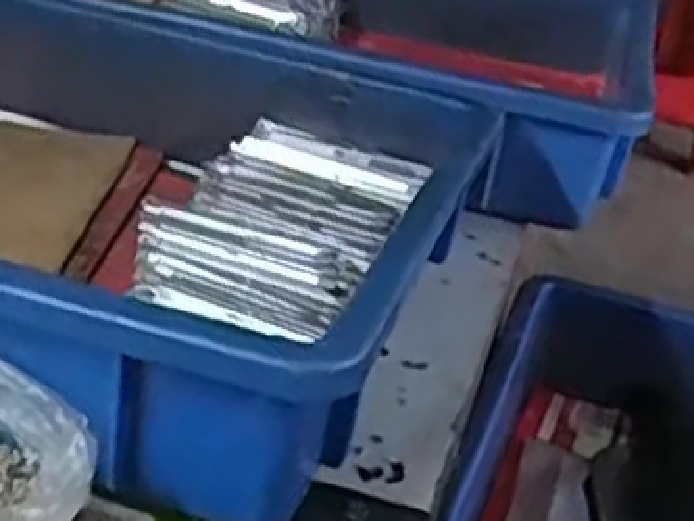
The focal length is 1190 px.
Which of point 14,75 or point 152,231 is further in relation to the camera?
point 14,75

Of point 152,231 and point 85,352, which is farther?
point 152,231

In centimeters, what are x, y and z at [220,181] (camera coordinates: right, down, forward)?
(-5.9, -3.7, 54.9)

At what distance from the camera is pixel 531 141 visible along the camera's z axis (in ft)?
2.009

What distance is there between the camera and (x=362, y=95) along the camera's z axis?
592mm

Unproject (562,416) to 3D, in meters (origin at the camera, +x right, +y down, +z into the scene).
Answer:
(0.129, 0.093, 0.736)

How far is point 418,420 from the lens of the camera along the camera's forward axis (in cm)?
47.1

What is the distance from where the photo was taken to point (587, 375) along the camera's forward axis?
0.727 metres

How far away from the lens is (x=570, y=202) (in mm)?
642

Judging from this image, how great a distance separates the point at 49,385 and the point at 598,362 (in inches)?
17.00

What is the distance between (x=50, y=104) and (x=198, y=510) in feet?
1.089

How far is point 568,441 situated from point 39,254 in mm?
369

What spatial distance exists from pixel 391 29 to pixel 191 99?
35.4 cm

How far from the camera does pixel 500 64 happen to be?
0.897m

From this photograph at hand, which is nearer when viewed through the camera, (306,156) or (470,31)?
(306,156)

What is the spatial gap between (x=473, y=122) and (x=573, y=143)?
0.196ft

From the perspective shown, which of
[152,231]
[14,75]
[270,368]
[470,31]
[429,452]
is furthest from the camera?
[470,31]

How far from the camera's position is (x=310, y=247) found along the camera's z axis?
1.650 feet

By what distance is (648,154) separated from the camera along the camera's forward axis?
252.2cm

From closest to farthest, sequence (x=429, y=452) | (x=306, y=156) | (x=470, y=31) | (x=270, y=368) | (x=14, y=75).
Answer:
(x=270, y=368), (x=429, y=452), (x=306, y=156), (x=14, y=75), (x=470, y=31)

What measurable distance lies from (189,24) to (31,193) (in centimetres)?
13.6

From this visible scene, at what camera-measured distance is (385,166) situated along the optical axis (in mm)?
590

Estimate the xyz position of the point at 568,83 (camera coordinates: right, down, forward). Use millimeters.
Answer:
(156, -125, 845)
